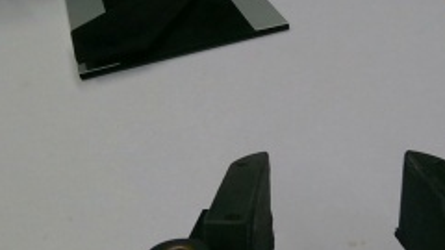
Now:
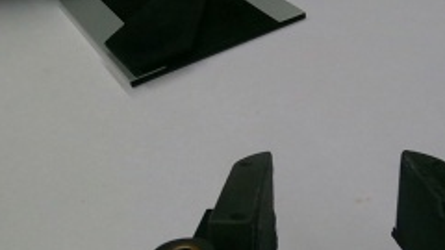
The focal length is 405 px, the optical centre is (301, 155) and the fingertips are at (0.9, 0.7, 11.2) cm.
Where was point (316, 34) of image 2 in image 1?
[301, 41]
